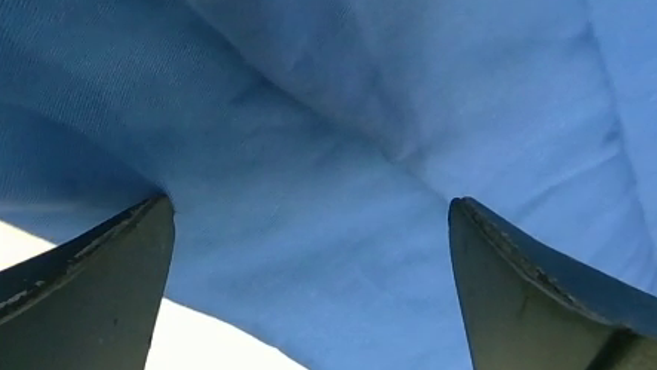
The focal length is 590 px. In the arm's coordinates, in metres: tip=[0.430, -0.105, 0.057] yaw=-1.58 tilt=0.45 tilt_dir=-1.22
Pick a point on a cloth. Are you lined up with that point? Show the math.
Cloth: at (531, 12)
Where the gripper would land: (277, 141)
Gap right in the picture ≈ 0.085 m
Gap up in the picture ≈ 0.022 m
Picture right, in the arm's axes = (cos(yaw), sin(yaw)) = (cos(-1.58), sin(-1.58)) = (-0.009, -1.000)
Picture up, in the arm's axes = (-sin(yaw), cos(yaw)) = (1.000, -0.009)
Move = gap right × picture right + gap up × picture up = 0.085 × (-0.009, -1.000) + 0.022 × (1.000, -0.009) = (0.021, -0.085) m
New position = tip + move = (0.430, -0.105) + (0.021, -0.085) = (0.451, -0.190) m
Distance to move = √(0.021² + (-0.085)²) = 0.088 m
Lined up (within 0.02 m)? 0.088 ≥ 0.02, so no
